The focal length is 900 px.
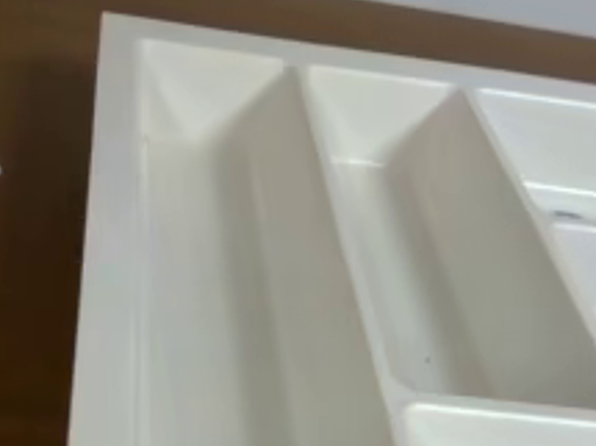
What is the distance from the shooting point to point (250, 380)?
1.090 ft

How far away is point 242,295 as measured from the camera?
0.368 meters

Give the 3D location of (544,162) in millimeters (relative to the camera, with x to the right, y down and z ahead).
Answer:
(120, -30, 476)

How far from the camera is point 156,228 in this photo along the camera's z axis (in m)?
0.385

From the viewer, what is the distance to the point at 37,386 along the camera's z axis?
0.299 metres

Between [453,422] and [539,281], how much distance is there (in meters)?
0.100

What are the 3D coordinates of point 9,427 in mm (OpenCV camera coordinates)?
(-94, 67, 282)

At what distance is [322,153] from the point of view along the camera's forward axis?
36.8cm

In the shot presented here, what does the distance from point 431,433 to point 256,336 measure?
0.097 meters

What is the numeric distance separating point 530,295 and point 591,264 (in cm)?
4.5

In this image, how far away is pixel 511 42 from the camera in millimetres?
631

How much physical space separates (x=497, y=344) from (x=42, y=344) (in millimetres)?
175

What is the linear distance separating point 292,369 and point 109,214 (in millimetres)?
88

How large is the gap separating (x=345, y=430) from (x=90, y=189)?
117mm

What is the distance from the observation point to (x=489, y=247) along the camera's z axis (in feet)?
1.281

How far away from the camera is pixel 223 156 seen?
0.434m

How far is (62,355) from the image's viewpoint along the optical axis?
0.312 metres

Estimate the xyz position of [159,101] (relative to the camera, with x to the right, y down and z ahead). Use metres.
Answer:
(-0.066, -0.057, 0.420)
